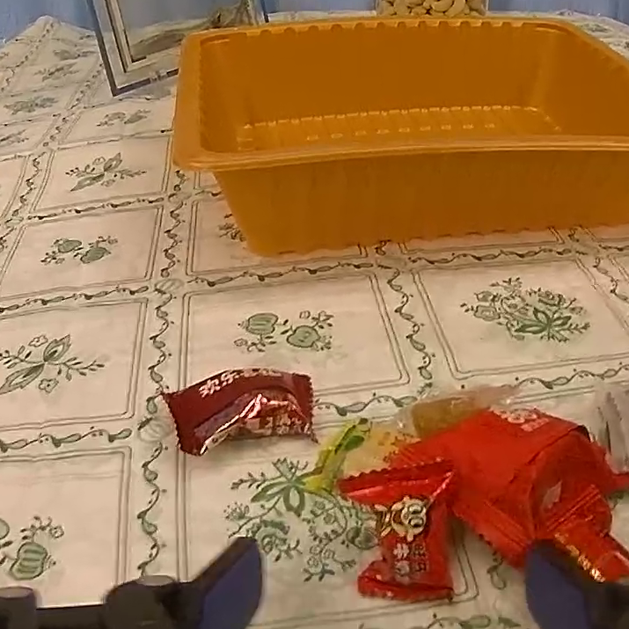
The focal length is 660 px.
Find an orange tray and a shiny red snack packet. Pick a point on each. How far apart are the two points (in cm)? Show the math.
Orange tray: pixel (440, 146), depth ≈ 25.3 cm
Shiny red snack packet: pixel (249, 400), depth ≈ 21.1 cm
Gap in the image plane ≈ 12.1 cm
Depth gap = 25.3 − 21.1 = 4.2 cm
Straight-line distance = √(gap in the image plane² + depth gap²) = √(12.1² + 4.2²) = 12.8 cm
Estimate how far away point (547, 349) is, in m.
0.260
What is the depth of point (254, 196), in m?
0.262
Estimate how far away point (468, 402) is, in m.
0.221
